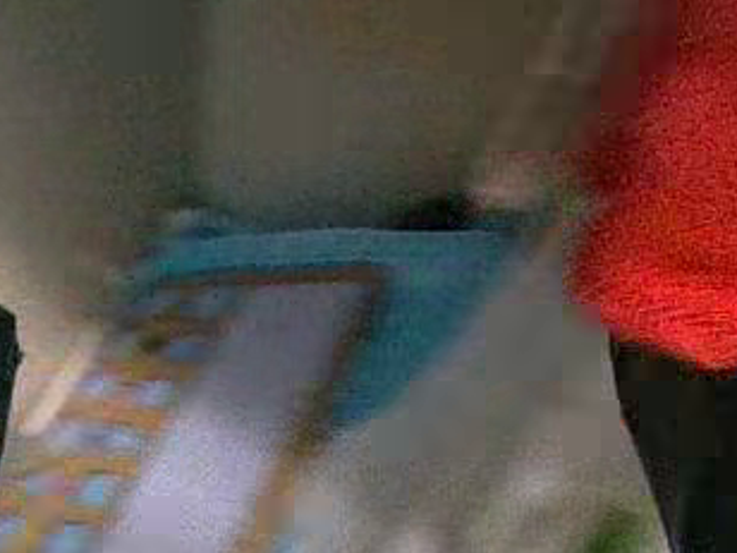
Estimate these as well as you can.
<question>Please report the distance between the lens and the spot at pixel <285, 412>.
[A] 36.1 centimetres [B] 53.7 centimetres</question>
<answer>B</answer>
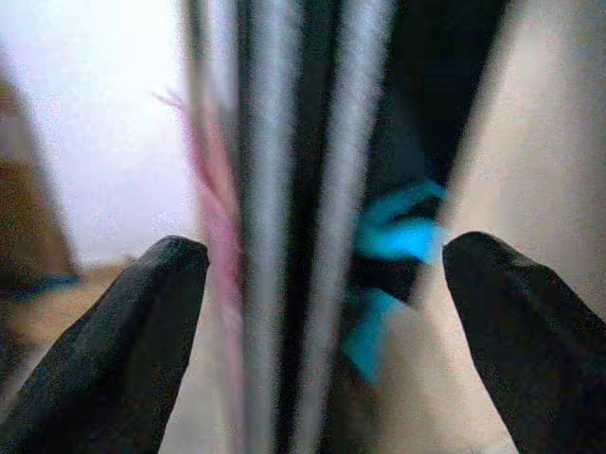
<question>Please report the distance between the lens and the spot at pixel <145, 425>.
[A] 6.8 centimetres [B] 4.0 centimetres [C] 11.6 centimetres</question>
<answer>A</answer>
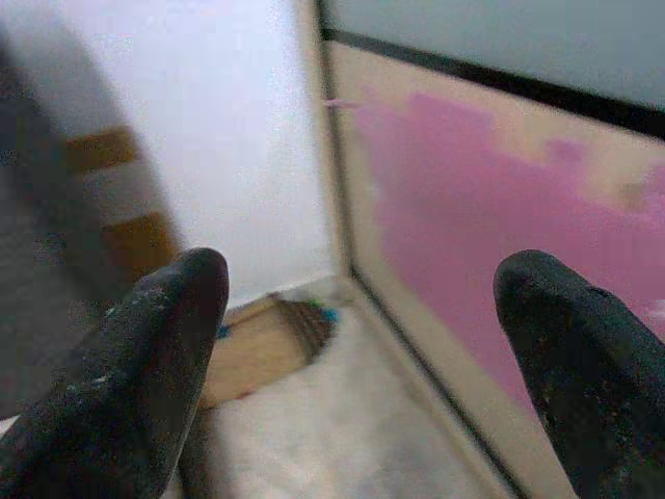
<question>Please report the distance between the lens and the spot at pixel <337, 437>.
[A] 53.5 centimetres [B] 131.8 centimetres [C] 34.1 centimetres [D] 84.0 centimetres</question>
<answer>D</answer>
